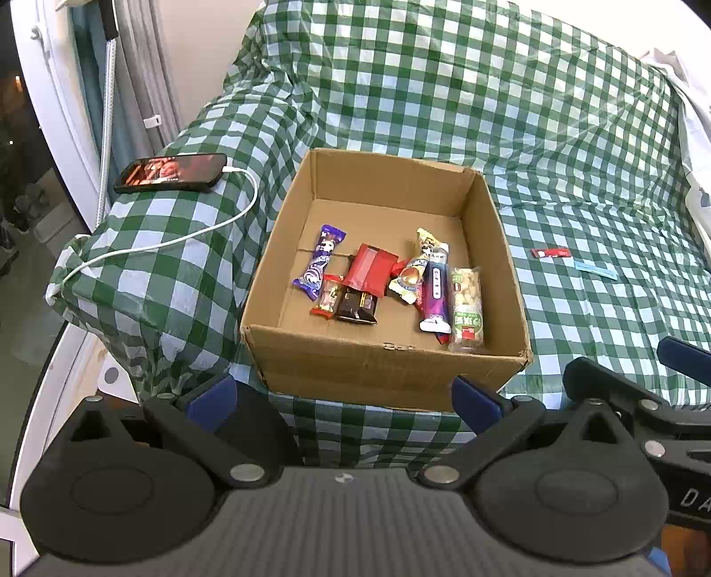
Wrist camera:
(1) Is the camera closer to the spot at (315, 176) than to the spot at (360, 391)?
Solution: No
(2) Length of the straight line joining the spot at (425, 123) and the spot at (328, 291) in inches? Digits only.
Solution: 19.9
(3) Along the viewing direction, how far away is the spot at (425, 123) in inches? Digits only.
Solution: 26.2
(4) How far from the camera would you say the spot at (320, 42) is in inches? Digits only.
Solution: 22.4
